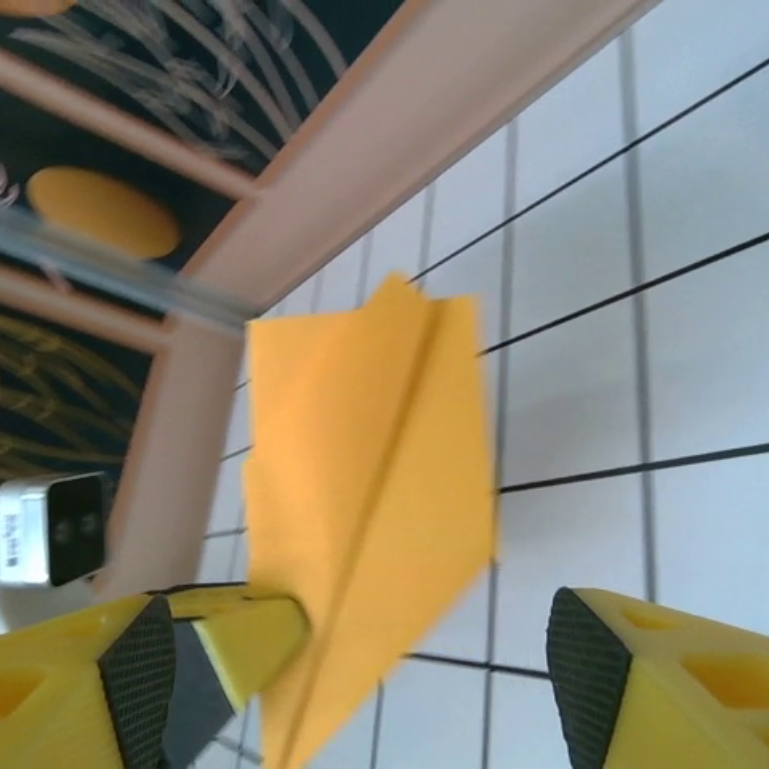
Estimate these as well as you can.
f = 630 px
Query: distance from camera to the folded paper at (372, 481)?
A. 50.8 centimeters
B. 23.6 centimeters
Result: B. 23.6 centimeters
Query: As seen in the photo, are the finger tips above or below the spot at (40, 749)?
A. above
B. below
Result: A. above
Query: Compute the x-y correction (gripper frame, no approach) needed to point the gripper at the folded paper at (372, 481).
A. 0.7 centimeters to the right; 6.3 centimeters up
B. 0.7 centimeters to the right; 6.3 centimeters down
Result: B. 0.7 centimeters to the right; 6.3 centimeters down
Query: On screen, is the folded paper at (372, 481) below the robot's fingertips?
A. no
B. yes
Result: A. no
